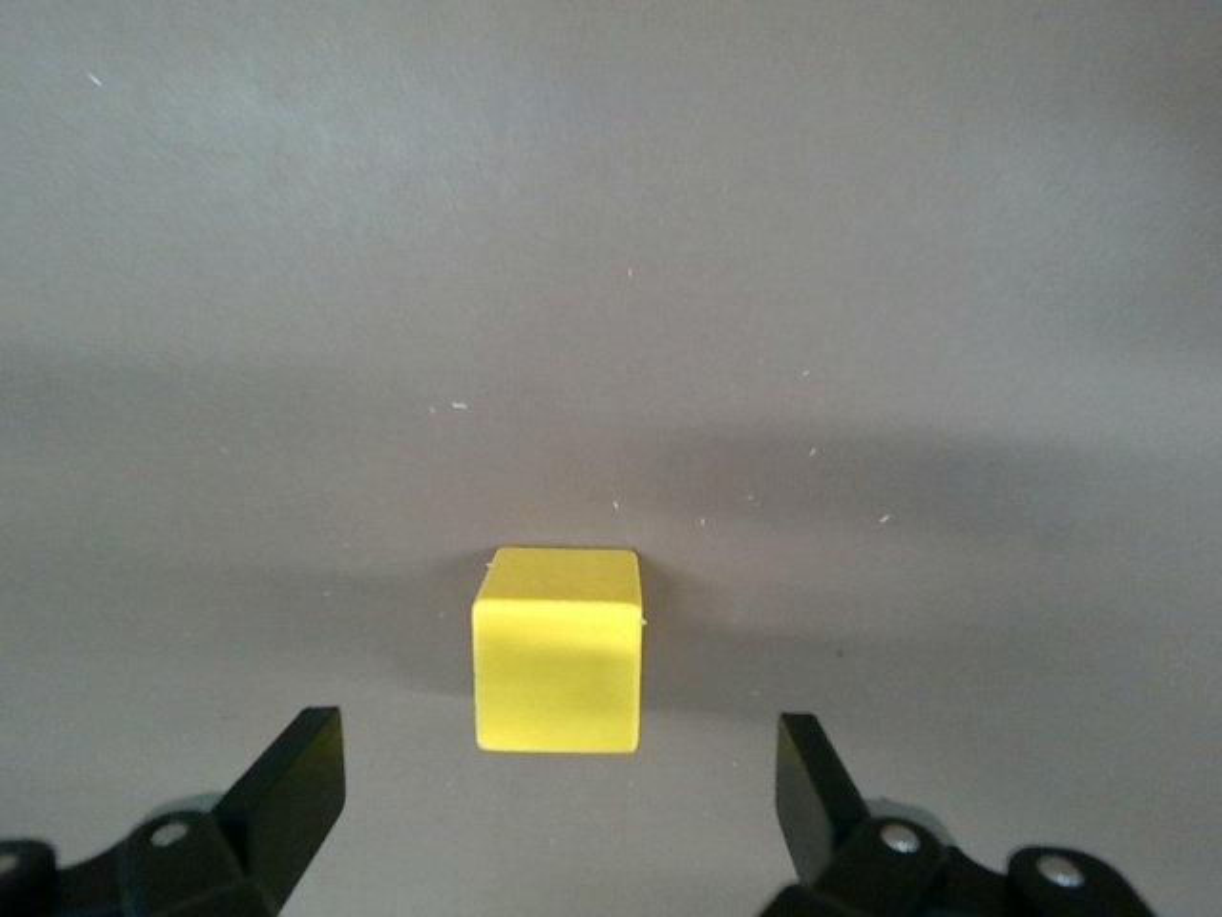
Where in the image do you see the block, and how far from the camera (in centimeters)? (556, 652), 21.7 cm
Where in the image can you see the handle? no handle in view
